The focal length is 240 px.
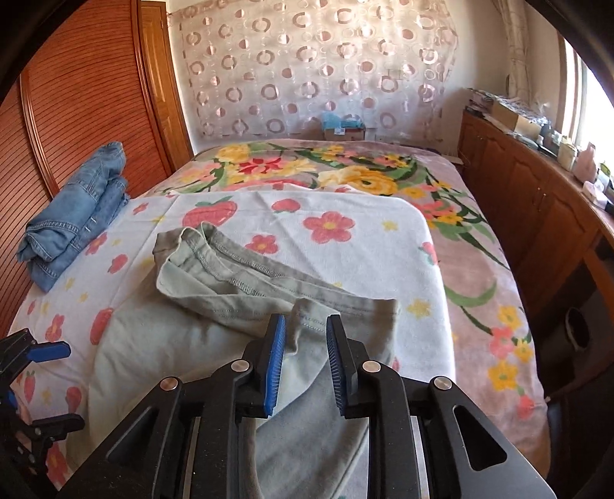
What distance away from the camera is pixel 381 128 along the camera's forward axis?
5.288ft

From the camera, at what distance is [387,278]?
198 millimetres

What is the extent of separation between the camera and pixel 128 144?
2.678 feet

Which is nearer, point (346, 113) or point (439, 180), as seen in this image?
point (439, 180)

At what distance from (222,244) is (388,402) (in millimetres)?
204

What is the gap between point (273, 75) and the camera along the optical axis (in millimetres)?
1441

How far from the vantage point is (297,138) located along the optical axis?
71.45 inches

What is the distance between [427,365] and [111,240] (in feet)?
1.387

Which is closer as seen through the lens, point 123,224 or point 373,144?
point 123,224

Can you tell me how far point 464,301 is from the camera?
1.503 ft

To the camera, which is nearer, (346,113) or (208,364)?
(208,364)

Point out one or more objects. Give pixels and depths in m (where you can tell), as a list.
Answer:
- wooden cabinet [537, 215]
- floral blanket [480, 269]: 0.519 m
- wooden wardrobe [76, 96]

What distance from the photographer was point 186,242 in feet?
0.679

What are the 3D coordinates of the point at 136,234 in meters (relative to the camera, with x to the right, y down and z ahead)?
(-0.240, -0.041, 0.279)

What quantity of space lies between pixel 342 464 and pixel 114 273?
31.0 centimetres

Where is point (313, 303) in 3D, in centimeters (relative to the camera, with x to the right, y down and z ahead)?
(0.6, 2.8, 16.3)

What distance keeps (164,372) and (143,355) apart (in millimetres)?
28

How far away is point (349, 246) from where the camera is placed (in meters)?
0.228
